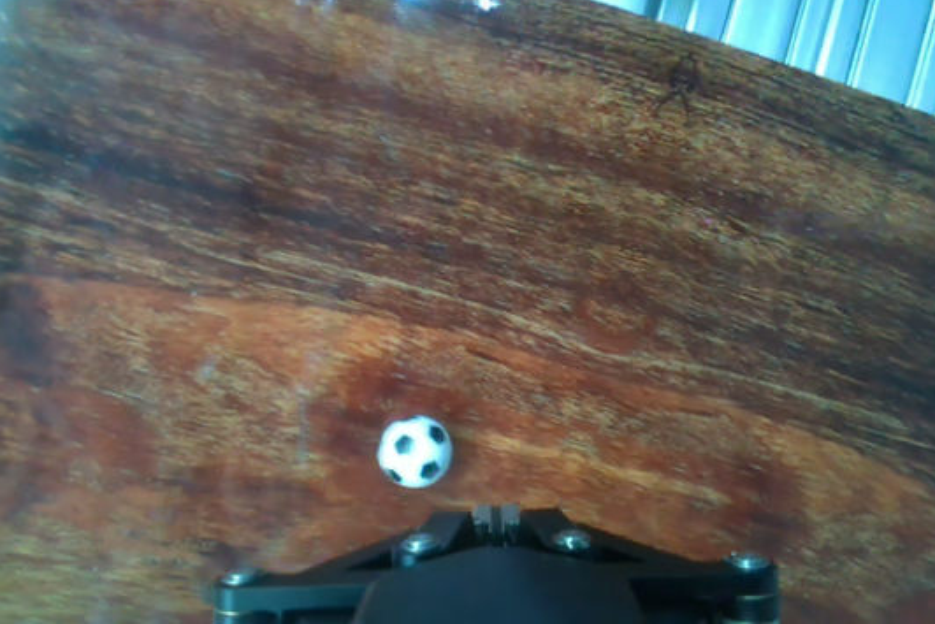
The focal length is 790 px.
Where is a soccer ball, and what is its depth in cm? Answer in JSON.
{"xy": [413, 450], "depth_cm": 36.8}
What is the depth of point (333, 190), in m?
0.372
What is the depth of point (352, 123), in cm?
37.2
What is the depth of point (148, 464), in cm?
36.1
